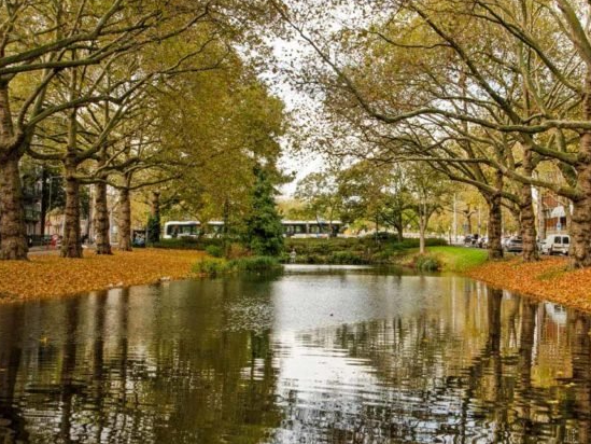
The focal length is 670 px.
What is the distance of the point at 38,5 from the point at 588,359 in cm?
2609

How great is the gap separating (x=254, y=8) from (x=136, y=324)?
32.0 ft

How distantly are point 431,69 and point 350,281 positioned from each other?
33.5ft

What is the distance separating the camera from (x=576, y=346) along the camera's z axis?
422 inches

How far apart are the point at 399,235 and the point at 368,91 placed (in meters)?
44.0

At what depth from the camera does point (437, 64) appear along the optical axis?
26.5m

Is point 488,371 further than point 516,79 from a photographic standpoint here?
No

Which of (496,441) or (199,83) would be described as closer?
(496,441)

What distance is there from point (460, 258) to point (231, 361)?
39.2 m

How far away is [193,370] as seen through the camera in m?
9.14

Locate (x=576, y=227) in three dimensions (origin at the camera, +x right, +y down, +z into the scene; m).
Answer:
(11.07, 0.24, 25.36)

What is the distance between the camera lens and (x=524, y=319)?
48.5 ft

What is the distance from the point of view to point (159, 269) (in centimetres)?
3383

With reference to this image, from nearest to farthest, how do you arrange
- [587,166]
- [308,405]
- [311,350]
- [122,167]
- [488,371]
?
[308,405] → [488,371] → [311,350] → [587,166] → [122,167]

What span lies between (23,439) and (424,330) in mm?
9009

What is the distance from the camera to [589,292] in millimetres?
18817

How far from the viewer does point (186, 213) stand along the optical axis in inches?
2759

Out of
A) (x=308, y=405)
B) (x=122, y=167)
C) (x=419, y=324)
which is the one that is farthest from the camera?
(x=122, y=167)

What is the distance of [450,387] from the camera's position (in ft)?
25.7

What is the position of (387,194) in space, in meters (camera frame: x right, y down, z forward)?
(8.07, -2.41, 58.37)

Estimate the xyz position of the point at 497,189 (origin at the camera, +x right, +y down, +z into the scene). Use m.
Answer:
(10.88, -1.76, 35.08)

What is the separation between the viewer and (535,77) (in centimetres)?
2933
